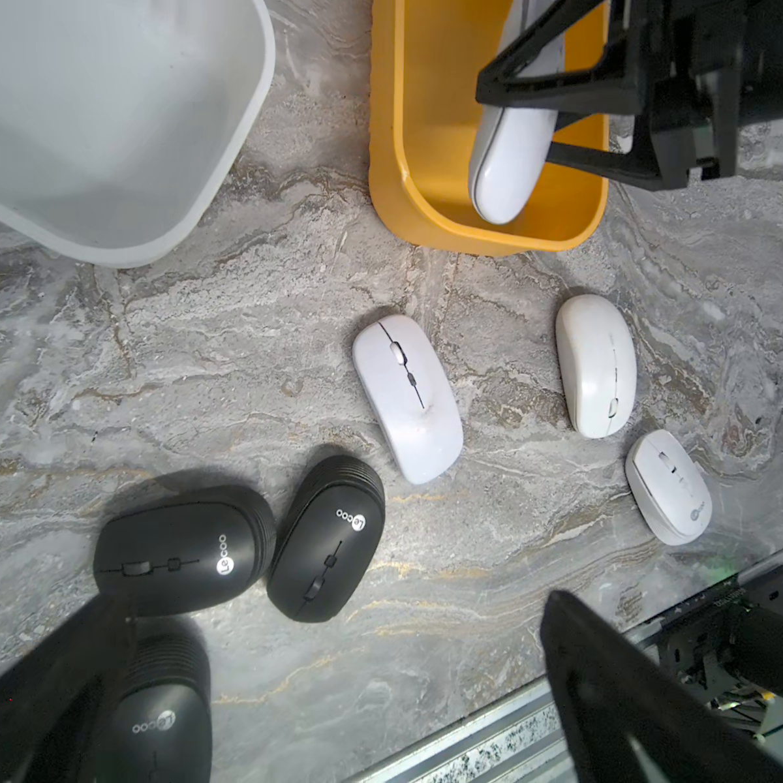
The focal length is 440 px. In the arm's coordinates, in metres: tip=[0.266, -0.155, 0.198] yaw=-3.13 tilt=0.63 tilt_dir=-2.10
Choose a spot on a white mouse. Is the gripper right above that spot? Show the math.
White mouse: pixel (405, 382)
Where the gripper would land: (236, 484)
Gap right in the picture ~ 0.107 m
Gap up in the picture ~ 0.058 m
Picture right, in the arm's axes = (cos(yaw), sin(yaw)) = (cos(-3.13), sin(-3.13)) = (-1.000, -0.012)
Picture up, in the arm's axes = (-sin(yaw), cos(yaw)) = (0.012, -1.000)
Move = gap right * picture right + gap up * picture up = 0.107 * (-1.000, -0.012) + 0.058 * (0.012, -1.000) = (-0.106, -0.059) m
New position = tip + move = (0.266, -0.155) + (-0.106, -0.059) = (0.160, -0.214) m
Distance to move = sqrt((-0.106)**2 + (-0.059)**2) = 0.121 m
Lined up (within 0.02 m)? 0.121 >= 0.02, so no
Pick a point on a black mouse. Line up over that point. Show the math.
Black mouse: pixel (331, 531)
Where the gripper would land: (236, 484)
Gap right in the picture ~ 0.054 m
Gap up in the picture ~ -0.027 m
Picture right, in the arm's axes = (cos(yaw), sin(yaw)) = (cos(-3.13), sin(-3.13)) = (-1.000, -0.012)
Picture up, in the arm's axes = (-sin(yaw), cos(yaw)) = (0.012, -1.000)
Move = gap right * picture right + gap up * picture up = 0.054 * (-1.000, -0.012) + (-0.027) * (0.012, -1.000) = (-0.054, 0.026) m
New position = tip + move = (0.266, -0.155) + (-0.054, 0.026) = (0.212, -0.129) m
Distance to move = sqrt((-0.054)**2 + 0.026**2) = 0.060 m
Already lined up (within 0.02 m)? 0.060 >= 0.02, so no
